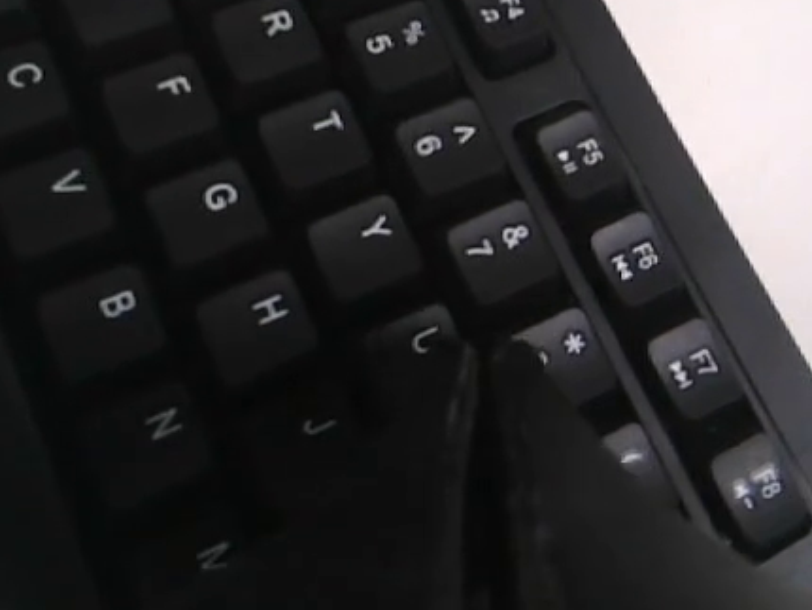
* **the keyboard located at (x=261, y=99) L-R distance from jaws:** 1.3 inches to the left.
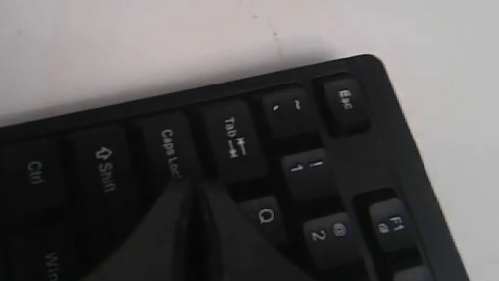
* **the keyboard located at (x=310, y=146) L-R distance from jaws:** 1.4 inches to the right.
